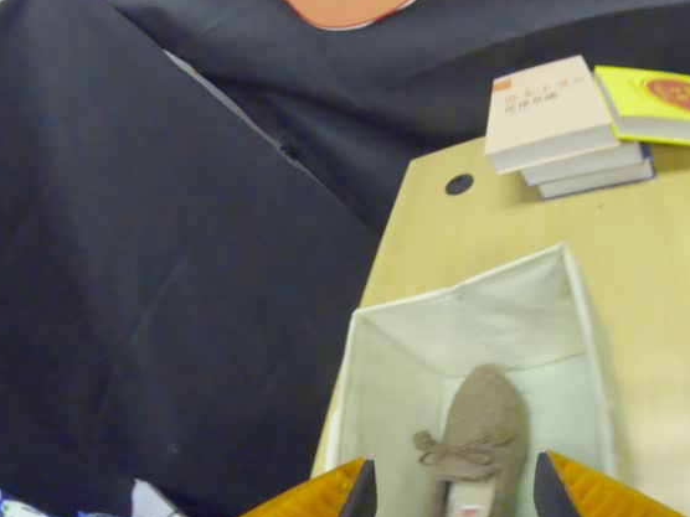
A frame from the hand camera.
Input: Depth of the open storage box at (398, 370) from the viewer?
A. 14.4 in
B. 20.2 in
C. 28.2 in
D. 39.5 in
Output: A. 14.4 in
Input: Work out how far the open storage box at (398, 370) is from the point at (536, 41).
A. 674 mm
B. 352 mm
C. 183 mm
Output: A. 674 mm
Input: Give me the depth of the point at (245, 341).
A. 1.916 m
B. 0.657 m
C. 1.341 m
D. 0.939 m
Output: D. 0.939 m
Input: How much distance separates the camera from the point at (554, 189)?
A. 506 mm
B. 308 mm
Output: A. 506 mm
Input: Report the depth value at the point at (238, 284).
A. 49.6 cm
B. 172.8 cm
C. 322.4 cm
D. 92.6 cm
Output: D. 92.6 cm
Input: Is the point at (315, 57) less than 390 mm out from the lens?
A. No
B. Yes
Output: A. No
